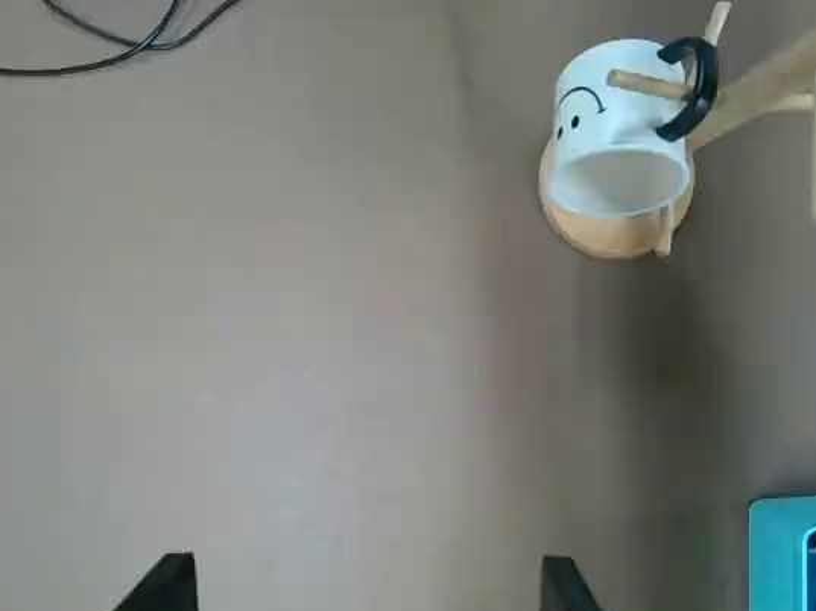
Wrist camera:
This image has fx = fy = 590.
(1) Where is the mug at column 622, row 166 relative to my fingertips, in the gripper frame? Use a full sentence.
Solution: Shift 5.9 inches to the right, 6.2 inches up and 10.1 inches forward.
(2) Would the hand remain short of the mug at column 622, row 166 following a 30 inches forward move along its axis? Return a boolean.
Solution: false
